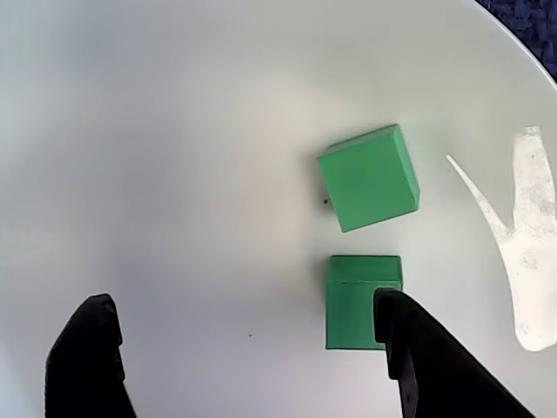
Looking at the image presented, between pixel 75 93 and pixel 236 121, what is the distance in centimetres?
6.4

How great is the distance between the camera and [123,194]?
15.2 cm

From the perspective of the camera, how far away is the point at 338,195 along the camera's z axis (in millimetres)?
129

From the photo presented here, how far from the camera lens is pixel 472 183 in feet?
0.44

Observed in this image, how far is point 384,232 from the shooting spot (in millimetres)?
141

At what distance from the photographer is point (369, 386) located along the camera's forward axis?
151mm

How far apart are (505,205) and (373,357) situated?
0.06 m

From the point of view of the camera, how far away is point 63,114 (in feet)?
0.49

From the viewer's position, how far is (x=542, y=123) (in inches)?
4.99

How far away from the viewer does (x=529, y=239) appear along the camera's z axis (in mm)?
134

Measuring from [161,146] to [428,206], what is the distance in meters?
0.09

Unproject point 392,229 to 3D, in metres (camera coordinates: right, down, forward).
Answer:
(0.023, 0.007, 0.140)

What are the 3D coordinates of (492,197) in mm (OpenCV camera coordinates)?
(53, -3, 133)

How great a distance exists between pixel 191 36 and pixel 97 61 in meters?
0.04

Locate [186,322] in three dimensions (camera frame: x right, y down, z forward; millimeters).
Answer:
(-44, 40, 157)

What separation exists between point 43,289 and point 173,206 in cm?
7.7

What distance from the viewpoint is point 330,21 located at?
0.13 m

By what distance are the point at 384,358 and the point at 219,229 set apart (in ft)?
0.22
